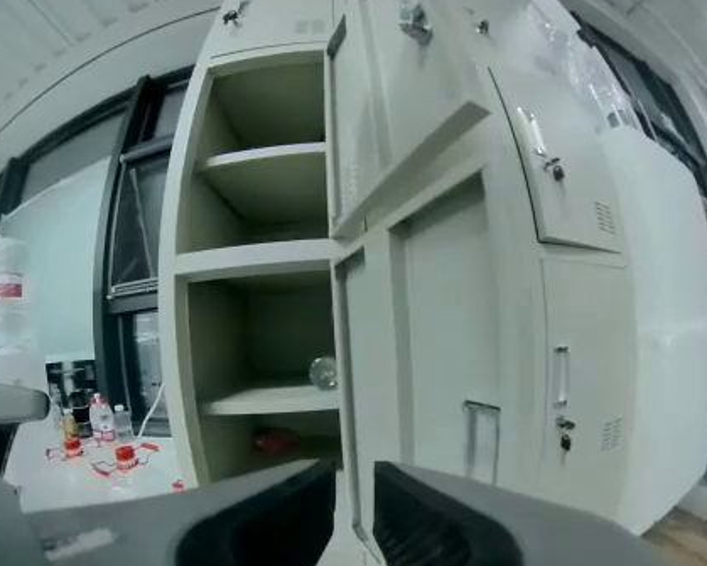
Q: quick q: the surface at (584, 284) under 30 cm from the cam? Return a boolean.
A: False
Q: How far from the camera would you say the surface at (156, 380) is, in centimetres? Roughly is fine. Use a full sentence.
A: The camera is separated from the surface at (156, 380) by 115 cm.
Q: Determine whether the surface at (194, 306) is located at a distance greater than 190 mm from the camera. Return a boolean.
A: True
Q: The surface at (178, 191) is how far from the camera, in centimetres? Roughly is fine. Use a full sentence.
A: From the lens, the surface at (178, 191) is about 38 cm away.
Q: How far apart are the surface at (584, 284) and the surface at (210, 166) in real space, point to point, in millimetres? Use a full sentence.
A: The vector from the surface at (584, 284) to the surface at (210, 166) has a length of 732 mm.
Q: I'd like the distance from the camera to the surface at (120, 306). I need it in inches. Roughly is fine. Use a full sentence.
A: From where the picture was taken, the surface at (120, 306) is about 41 in away.
